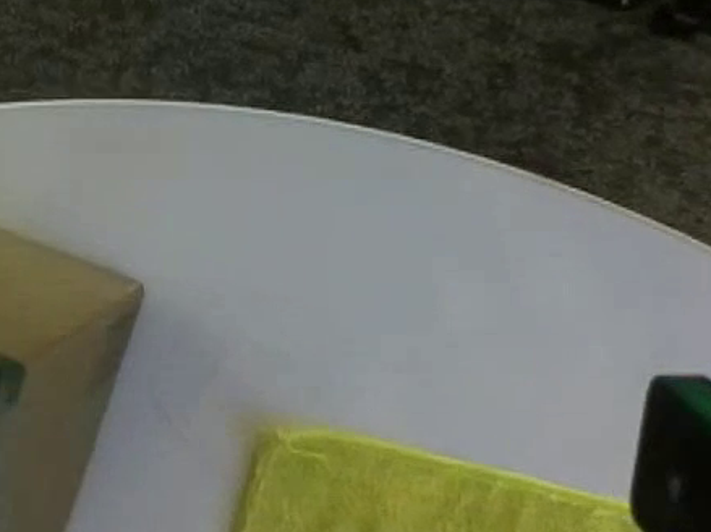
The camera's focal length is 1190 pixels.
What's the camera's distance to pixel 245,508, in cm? 65.2 cm
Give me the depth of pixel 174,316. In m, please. 0.641 m
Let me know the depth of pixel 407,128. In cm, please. 140.3 cm
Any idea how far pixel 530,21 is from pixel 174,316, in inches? 33.4 in
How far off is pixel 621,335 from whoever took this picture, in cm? 63.4 cm
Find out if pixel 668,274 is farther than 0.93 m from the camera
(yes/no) no
